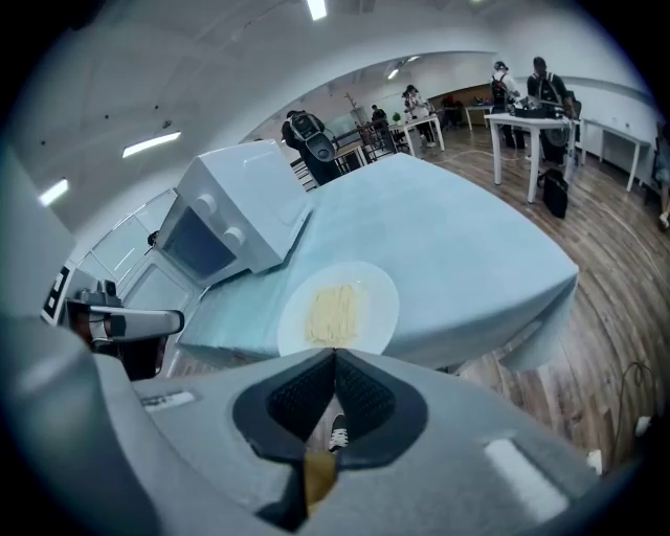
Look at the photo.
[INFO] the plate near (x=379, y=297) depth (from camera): 161 millimetres.
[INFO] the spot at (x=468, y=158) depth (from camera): 1702 millimetres.
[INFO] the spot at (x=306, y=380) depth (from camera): 72 millimetres.
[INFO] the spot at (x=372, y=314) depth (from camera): 152 millimetres.
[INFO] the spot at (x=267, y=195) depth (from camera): 301 millimetres.
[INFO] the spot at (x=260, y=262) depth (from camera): 302 millimetres.
